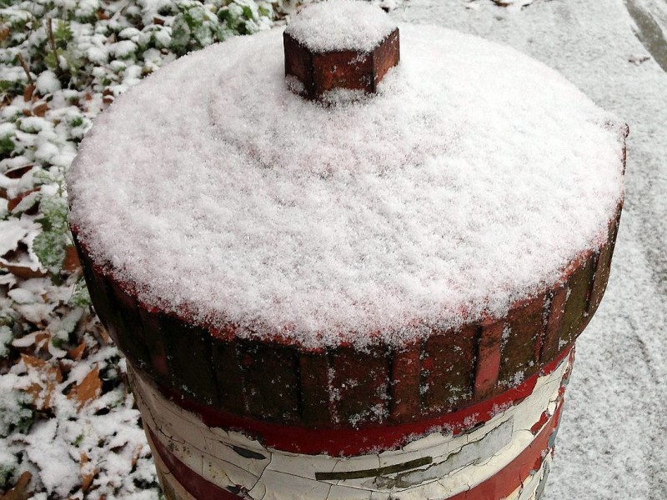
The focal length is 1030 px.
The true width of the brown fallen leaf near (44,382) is 50 mm.
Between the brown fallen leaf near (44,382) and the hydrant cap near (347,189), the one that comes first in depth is the hydrant cap.
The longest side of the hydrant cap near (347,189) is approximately 296 mm.
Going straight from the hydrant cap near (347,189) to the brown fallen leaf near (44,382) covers 540 mm.
